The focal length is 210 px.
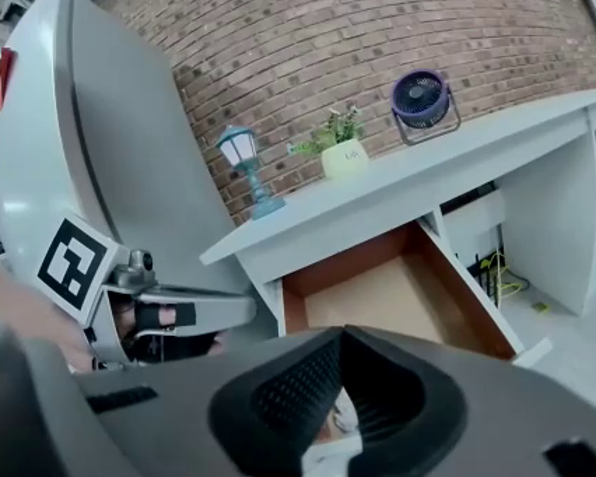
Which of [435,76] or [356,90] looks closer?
[435,76]

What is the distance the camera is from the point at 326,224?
0.975ft

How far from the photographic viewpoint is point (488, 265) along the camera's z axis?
74.1cm

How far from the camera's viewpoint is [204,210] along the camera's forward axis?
2.143 feet

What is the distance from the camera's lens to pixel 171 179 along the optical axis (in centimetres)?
53.3

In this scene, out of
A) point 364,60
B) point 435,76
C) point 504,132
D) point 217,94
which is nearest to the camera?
point 504,132

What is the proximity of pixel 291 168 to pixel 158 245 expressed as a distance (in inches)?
21.42

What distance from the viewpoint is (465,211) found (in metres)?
0.637

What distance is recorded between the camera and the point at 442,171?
254 millimetres

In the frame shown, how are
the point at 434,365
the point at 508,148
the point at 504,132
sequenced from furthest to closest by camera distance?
the point at 508,148, the point at 504,132, the point at 434,365

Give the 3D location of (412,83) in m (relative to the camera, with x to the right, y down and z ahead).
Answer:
(0.283, -0.412, 0.414)

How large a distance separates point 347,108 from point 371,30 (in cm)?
36.6

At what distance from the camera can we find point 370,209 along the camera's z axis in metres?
0.284

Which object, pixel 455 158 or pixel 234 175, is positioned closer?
pixel 455 158

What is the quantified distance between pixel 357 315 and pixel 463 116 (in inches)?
36.45

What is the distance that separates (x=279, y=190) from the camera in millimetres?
830

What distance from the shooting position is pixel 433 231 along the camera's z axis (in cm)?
30.0

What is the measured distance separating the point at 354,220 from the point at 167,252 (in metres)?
0.391

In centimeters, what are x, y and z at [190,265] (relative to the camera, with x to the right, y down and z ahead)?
(-25.6, 6.4, 49.5)

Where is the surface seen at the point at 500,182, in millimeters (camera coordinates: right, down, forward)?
(780, -214, 568)

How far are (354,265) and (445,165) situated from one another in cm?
25.9

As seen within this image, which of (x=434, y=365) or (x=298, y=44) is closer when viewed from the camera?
(x=434, y=365)

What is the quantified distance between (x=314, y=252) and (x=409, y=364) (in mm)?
258
